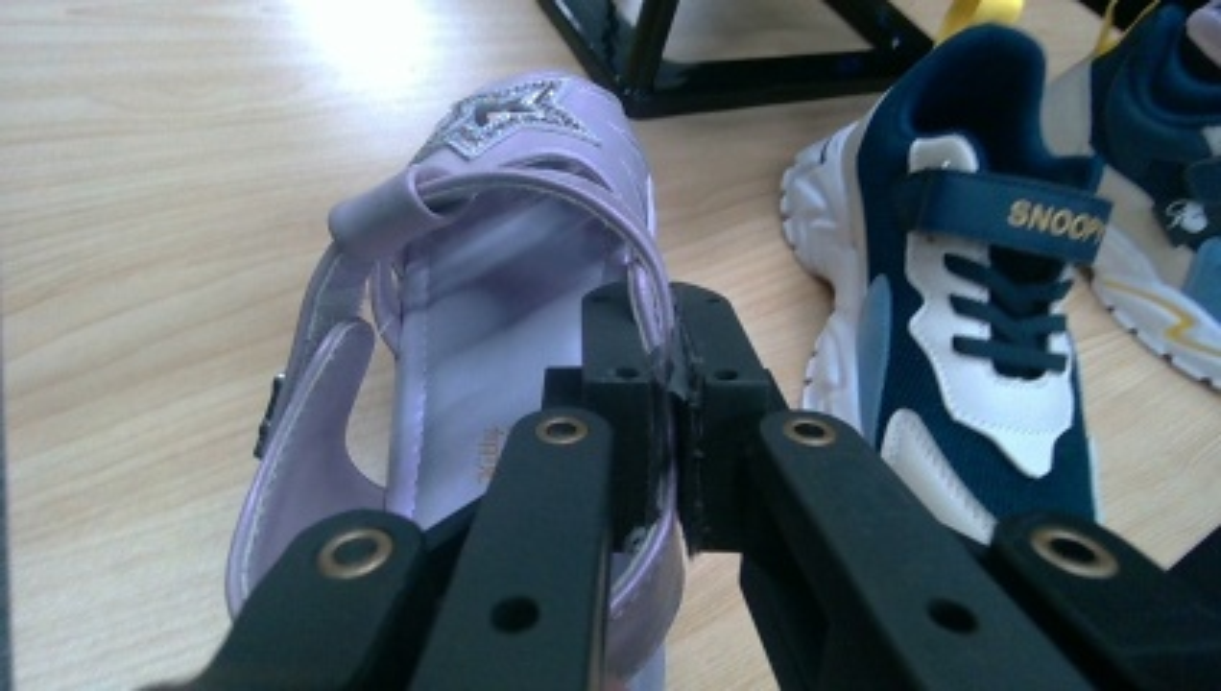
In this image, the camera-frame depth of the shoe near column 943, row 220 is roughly 19.5 centimetres.
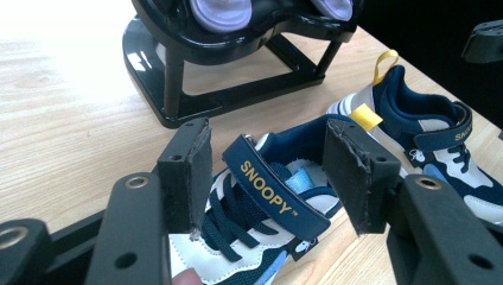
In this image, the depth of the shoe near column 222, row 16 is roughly 21.3 centimetres.
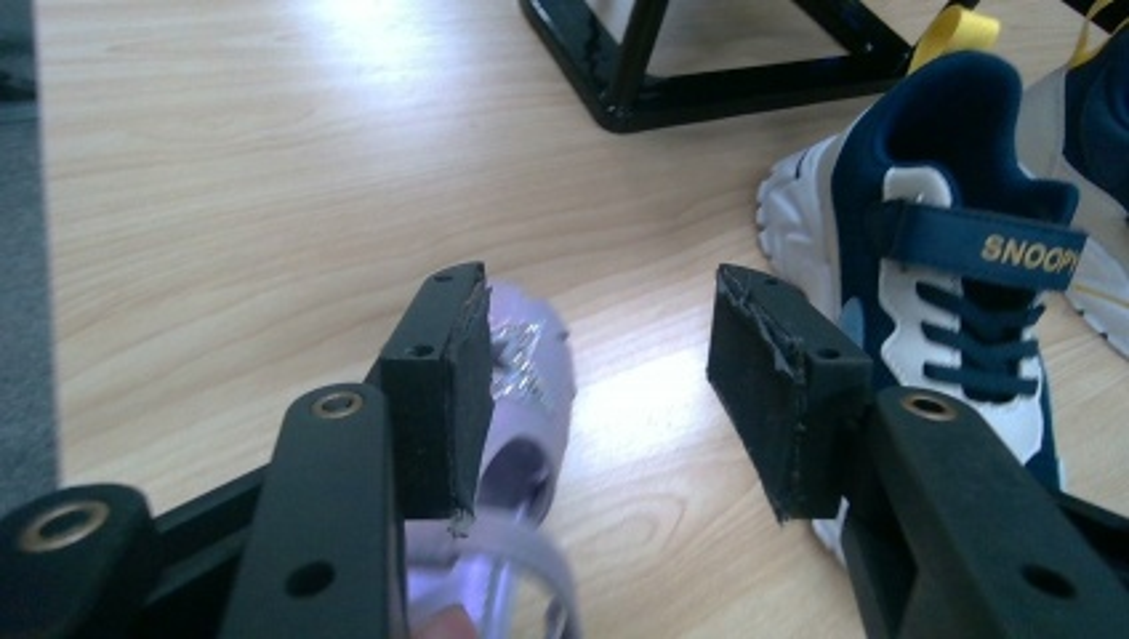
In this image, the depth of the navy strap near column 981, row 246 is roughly 18.1 centimetres.
